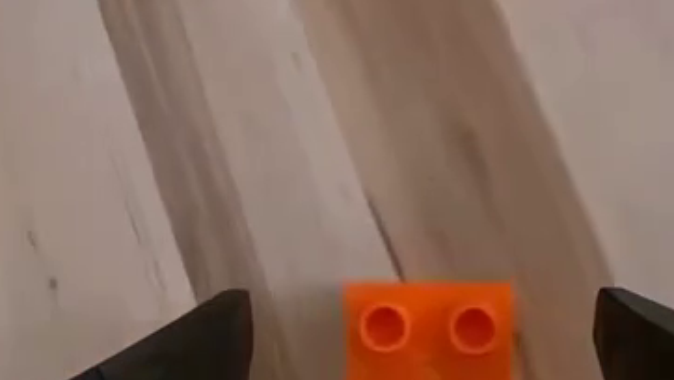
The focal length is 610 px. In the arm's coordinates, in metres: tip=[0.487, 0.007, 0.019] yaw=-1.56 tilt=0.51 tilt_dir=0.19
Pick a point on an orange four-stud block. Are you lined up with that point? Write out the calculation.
Orange four-stud block: at (431, 367)
Spot straight below the gripper: (430, 311)
Gap right in the image ≈ 0.000 m
Gap up in the image ≈ -0.010 m
Image right, in the arm's axes = (cos(yaw), sin(yaw)) = (cos(-1.56), sin(-1.56)) = (0.011, -1.000)
Image up, in the arm's axes = (-sin(yaw), cos(yaw)) = (1.000, 0.011)
Move = gap right × image right + gap up × image up = 0.000 × (0.011, -1.000) + (-0.010) × (1.000, 0.011) = (-0.010, 0.000) m
Target = tip + move = (0.487, 0.007) + (-0.010, 0.000) = (0.477, 0.007) m
Distance to move = √((-0.010)² + 0.000²) = 0.010 m
Lined up (within 0.02 m)? 0.010 < 0.02, so yes
